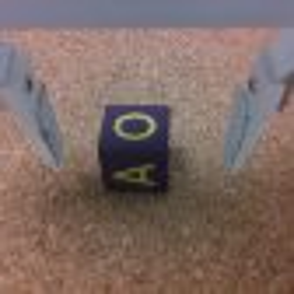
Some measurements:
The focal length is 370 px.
How wide does the hand have to open to take the purple cube?
0.029 m
At what distance from the camera does the purple cube appear?
0.160 m
